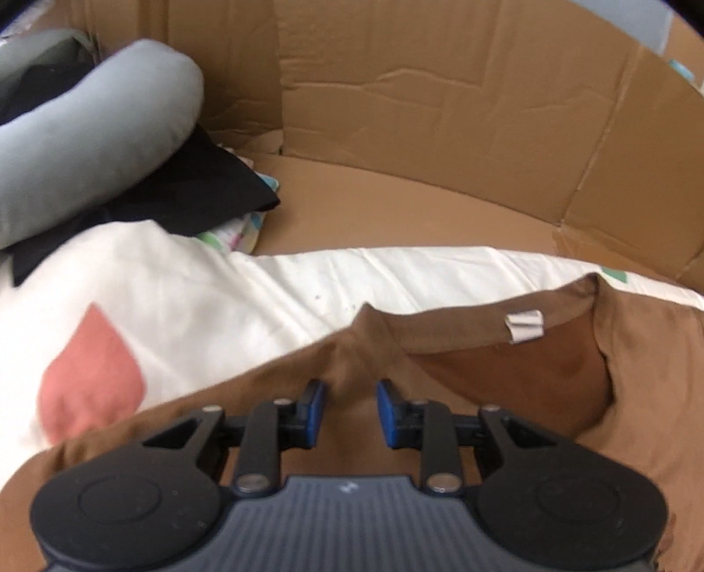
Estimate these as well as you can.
[request] Okay, point 425,42 versus point 406,483: which one's closer to the camera?
[reply] Point 406,483 is in front.
[request] Out of point 444,156 and point 412,55, which one is the farther away?
[reply] I think point 444,156.
[request] Tell me which of point 269,422 and point 520,178 sits nearer to the lens.
[reply] Point 269,422, I think.
[request] dist point 520,178 to point 412,55?
[reply] I get 0.156 m.
